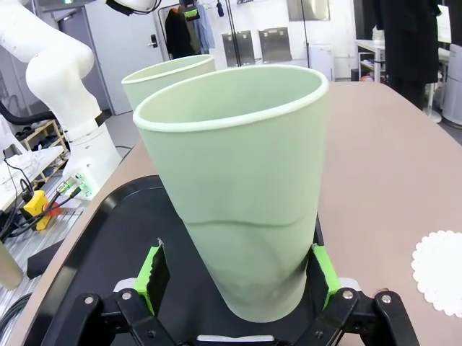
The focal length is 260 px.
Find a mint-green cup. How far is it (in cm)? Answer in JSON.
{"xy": [233, 137], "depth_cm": 7.0}
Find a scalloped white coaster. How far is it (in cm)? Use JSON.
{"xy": [437, 263], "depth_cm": 17.4}
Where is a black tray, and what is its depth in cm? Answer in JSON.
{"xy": [137, 215], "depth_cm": 30.2}
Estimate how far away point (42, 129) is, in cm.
219.8
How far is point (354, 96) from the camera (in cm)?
53.7
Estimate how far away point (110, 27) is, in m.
3.199
